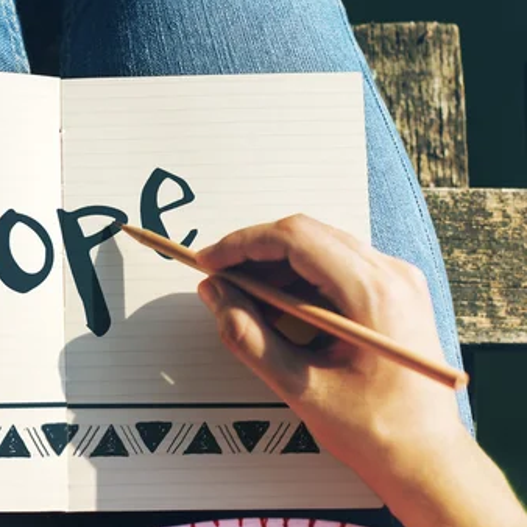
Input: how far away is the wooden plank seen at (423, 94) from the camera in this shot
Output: The distance from the camera to the wooden plank seen at (423, 94) comes out to 82.3cm.
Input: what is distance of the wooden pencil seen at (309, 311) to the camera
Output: Relative to the camera, the wooden pencil seen at (309, 311) sits at a depth of 61.3cm.
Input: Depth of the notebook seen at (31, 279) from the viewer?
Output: From where the picture was taken, the notebook seen at (31, 279) is about 66.4cm away.
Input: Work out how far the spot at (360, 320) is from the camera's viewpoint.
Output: The distance from the camera to the spot at (360, 320) comes out to 61.9cm.
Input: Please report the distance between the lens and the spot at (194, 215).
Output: The distance from the camera to the spot at (194, 215) is 67.5cm.
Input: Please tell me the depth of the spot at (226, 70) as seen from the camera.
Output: Measured from the camera, the spot at (226, 70) is 69.5cm away.
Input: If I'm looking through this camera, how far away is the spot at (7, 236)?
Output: Along the camera's viewing axis, the spot at (7, 236) is 66.6cm out.
